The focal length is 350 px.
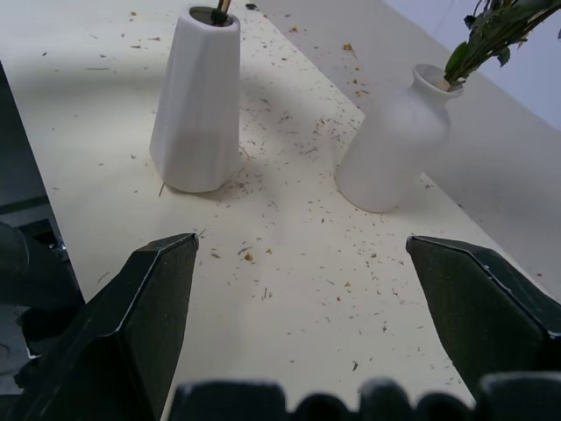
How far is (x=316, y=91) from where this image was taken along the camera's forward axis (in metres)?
0.49

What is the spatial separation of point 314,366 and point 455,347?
0.611 feet

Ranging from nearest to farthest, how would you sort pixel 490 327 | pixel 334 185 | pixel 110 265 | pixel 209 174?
1. pixel 490 327
2. pixel 110 265
3. pixel 209 174
4. pixel 334 185

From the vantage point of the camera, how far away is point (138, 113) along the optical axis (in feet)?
1.20

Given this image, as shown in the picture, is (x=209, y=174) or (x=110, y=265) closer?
(x=110, y=265)

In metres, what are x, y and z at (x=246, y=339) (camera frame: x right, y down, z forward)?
(-0.022, 0.093, 0.248)

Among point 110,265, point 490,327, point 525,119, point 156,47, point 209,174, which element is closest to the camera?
point 490,327

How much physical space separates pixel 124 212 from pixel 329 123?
0.28 m

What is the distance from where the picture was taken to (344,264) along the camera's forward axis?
315 millimetres

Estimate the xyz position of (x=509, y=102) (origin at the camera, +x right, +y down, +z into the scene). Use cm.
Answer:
(44.8, -20.8, 66.3)

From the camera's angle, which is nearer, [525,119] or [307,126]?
[307,126]

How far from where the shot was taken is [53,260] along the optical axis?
1.828 ft

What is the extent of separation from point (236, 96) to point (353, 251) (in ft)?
0.57

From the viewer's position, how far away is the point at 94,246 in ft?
0.86

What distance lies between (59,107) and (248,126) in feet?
0.64

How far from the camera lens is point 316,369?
248 millimetres

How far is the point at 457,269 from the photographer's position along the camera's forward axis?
0.08 meters

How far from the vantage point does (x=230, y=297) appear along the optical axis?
0.27m

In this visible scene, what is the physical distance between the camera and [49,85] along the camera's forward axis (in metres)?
0.35

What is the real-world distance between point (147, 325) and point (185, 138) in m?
0.23

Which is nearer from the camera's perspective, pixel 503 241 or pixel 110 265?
pixel 110 265

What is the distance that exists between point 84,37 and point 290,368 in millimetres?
448

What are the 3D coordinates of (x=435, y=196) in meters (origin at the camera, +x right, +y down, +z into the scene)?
(0.190, -0.017, 0.417)
